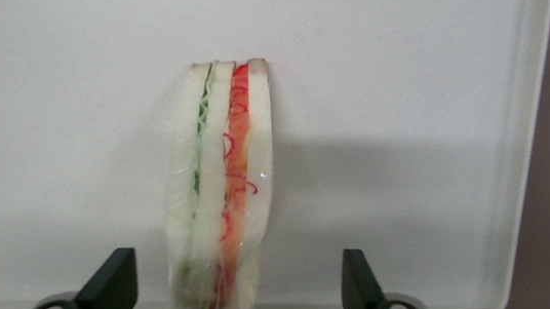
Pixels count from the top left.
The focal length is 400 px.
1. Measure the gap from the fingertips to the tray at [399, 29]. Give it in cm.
16.8 centimetres
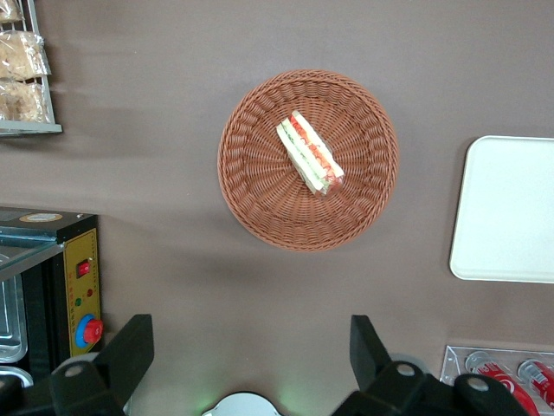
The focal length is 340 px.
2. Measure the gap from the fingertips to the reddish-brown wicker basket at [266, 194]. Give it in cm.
44.5 centimetres
